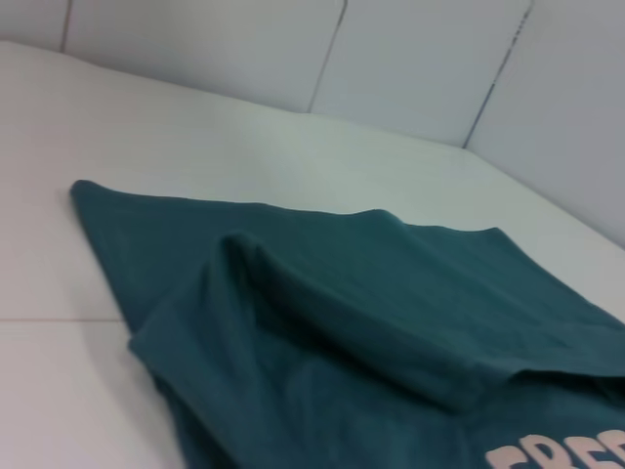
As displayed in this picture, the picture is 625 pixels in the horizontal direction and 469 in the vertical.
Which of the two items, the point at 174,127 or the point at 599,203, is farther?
the point at 599,203

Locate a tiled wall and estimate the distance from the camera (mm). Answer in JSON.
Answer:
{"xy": [391, 59], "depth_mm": 1035}

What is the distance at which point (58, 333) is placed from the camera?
331 millimetres

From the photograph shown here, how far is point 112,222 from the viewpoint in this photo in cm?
45.3

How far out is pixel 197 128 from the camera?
736 mm

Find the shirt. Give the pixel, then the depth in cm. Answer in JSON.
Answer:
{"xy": [342, 333], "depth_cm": 36.0}

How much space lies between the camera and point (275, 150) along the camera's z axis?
0.77 m

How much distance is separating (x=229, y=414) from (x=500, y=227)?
0.61 metres

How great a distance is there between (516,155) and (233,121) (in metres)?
0.58

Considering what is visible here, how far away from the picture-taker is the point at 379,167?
870mm

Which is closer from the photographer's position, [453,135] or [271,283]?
[271,283]

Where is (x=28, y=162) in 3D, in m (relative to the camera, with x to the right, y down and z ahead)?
(-0.232, -0.064, 0.501)

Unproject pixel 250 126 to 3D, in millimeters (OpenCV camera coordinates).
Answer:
(-78, -156, 825)

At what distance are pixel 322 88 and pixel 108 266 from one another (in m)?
0.68

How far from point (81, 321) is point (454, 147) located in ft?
3.20

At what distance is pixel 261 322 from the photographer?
1.203 feet

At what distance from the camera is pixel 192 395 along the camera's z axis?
0.988 feet

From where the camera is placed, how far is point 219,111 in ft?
2.74

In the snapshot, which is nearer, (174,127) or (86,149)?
(86,149)
